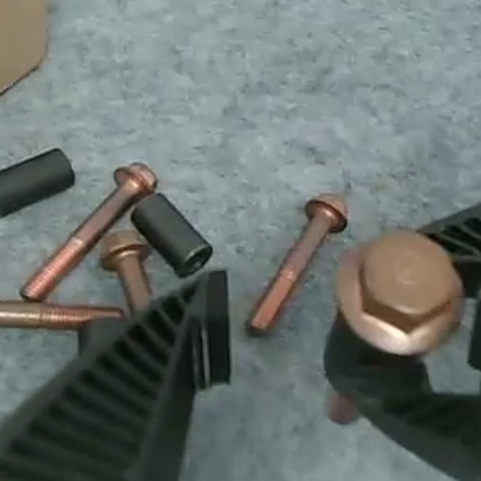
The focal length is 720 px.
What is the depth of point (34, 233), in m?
0.30
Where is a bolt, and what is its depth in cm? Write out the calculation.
Position in the image: (136, 180)
Opposite edges: (21, 293), (148, 167)
Size in the image = sqrt((148 - 21)**2 + (293 - 167)**2) = 179 px
Physical size ~ 7.3 cm
Distance = focal length * physical size / size in the image = 720 * 7.3 / 179 = 29.4 cm
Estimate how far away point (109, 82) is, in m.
0.37
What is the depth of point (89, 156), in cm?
33.2
